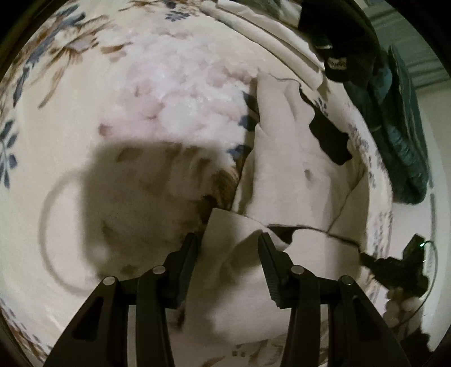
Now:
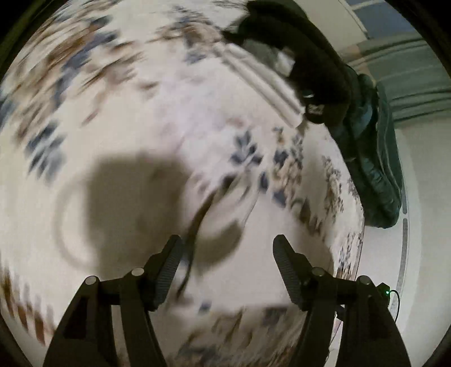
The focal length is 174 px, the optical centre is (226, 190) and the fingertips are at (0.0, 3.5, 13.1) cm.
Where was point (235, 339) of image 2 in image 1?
[263, 356]
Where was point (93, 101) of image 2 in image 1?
[50, 81]
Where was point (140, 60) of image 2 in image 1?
[107, 28]
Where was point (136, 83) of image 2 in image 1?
[101, 48]
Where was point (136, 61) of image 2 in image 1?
[102, 30]
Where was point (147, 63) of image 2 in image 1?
[116, 29]
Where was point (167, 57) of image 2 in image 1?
[141, 20]
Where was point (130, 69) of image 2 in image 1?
[95, 38]
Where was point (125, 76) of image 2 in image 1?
[89, 45]
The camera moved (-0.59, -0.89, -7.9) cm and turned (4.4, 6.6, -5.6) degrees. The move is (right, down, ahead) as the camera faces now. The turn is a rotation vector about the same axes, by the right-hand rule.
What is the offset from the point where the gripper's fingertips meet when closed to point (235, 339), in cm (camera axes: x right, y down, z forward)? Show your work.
Same point in image 1: (263, 356)
Lens distortion: too large to triangulate
Depth ≈ 21.1 cm
Right of the camera ≈ 1.5 cm
Down from the camera ≈ 24.9 cm
From the fingertips = (right, down, depth) - fingertips = (1.5, 24.9, 21.1) - (0.0, 3.5, 13.1) = (1.5, 21.4, 8.0) cm
Between the fingers? no
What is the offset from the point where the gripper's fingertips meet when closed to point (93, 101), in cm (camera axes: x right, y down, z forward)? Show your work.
Same point in image 1: (50, 81)
Lens distortion: too large to triangulate
Depth ≈ 13.4 cm
Right of the camera ≈ -15.3 cm
Down from the camera ≈ -10.2 cm
From the fingertips = (right, down, depth) - fingertips = (-15.3, -10.2, 13.4) - (0.0, 3.5, 13.1) = (-15.3, -13.7, 0.3) cm
Between the fingers? no
